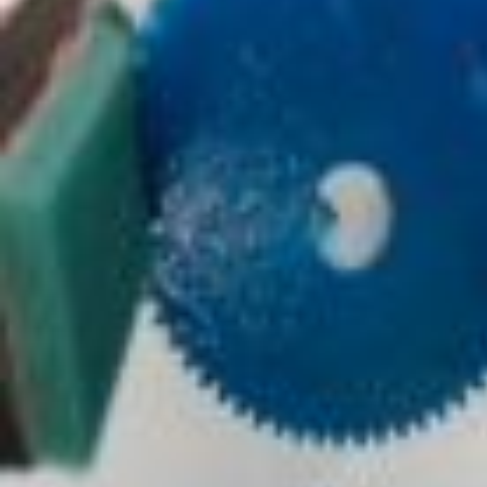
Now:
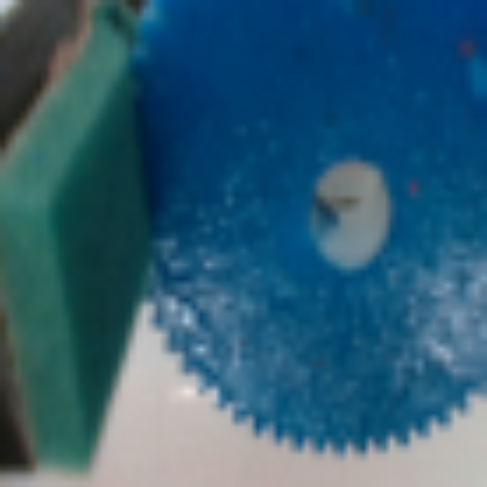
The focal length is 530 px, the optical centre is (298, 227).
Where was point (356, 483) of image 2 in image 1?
out of view
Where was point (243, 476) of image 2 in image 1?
out of view
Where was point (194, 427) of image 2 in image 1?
out of view
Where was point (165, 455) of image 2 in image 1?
out of view
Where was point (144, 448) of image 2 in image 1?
out of view
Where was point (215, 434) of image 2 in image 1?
out of view
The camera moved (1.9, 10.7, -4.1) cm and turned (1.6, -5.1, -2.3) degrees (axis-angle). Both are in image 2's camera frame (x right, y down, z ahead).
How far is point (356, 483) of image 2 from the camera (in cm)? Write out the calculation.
Match in image 1: out of view, so can't triangulate
Estimated depth ≈ 36.4 cm
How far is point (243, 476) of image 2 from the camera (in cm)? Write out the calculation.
Match in image 1: out of view, so can't triangulate
Estimated depth ≈ 37.1 cm
